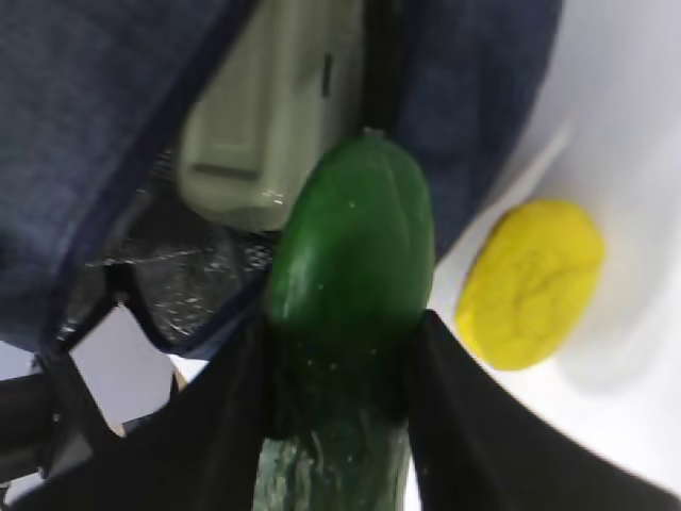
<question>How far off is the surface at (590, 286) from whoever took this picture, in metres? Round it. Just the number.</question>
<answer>0.20</answer>
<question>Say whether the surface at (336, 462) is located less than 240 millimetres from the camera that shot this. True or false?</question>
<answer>true</answer>
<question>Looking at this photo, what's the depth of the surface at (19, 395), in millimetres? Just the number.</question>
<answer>482</answer>
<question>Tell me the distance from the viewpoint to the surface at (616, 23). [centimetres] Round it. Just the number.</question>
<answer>20</answer>
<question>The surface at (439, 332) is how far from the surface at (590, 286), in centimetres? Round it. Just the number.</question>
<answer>12</answer>
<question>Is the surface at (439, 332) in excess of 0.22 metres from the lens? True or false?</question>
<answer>false</answer>
